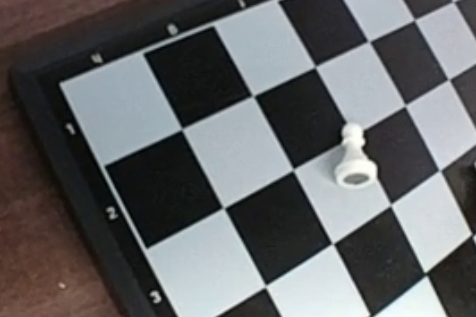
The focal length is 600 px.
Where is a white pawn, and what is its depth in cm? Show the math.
Position in the image: (357, 171)
Edges: (356, 124), (356, 187)
Apparent span = 187 - 124 = 63 px
True span: about 2.4 cm
Distance from the camera = focal length * true span / apparent span = 600 * 2.4 / 63 = 22.9 cm
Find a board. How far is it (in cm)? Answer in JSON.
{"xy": [276, 291], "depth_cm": 20.6}
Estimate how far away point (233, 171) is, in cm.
21.6
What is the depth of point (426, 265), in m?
0.226
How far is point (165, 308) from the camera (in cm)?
19.4
